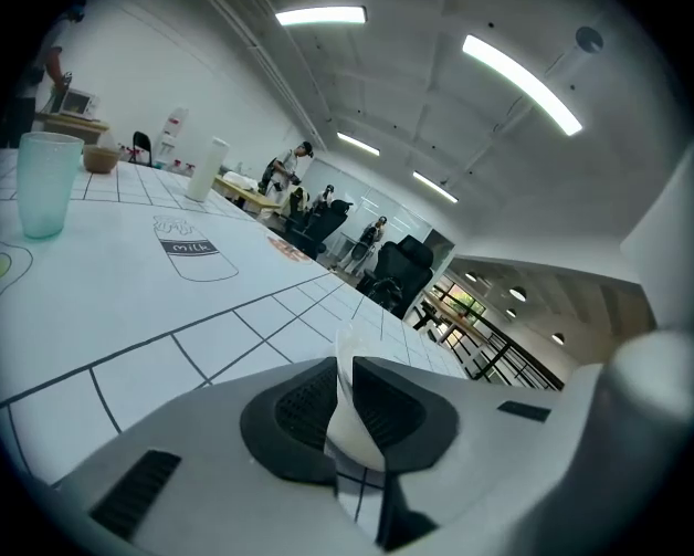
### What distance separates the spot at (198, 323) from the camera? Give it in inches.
Maybe 4.7 in.

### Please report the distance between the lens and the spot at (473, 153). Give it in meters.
Somewhere near 2.532 m.

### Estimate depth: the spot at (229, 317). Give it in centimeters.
Roughly 14.8 cm from the viewpoint.

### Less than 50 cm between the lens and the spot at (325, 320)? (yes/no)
Yes

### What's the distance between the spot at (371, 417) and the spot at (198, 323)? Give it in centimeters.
Roughly 15.8 cm in a straight line.

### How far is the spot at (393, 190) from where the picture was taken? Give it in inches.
176.2 in.

